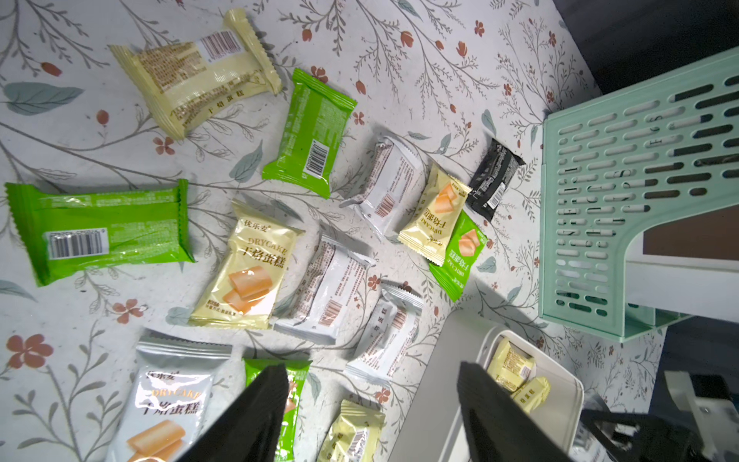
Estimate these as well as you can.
[request] Which object is closer to the gripper's fingertips, the mint-green file organizer seen at (640,167) or the black packet seen at (501,162)?
A. the black packet B. the mint-green file organizer
[reply] A
[request] Should a helper move the bright green cookie packet seen at (468,241) left or right, as seen here, to put it in line with the gripper?
A. right B. left
[reply] B
[request] In the image, to move the bright green cookie packet seen at (468,241) to the black packet seen at (501,162), is the direction down or up?
A. up B. down
[reply] A
